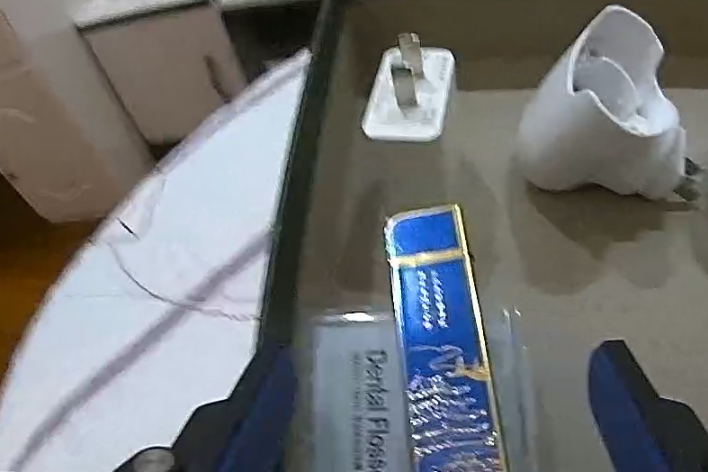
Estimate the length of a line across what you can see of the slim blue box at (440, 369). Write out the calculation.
Real size ≈ 1.8 cm
Edge pixels: (405, 375), (488, 363)
Size in the image = √((488 − 405)² + (375 − 363)²) = 84 px
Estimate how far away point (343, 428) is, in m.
0.127
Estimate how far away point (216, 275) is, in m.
0.194
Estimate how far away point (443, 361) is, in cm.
11.9
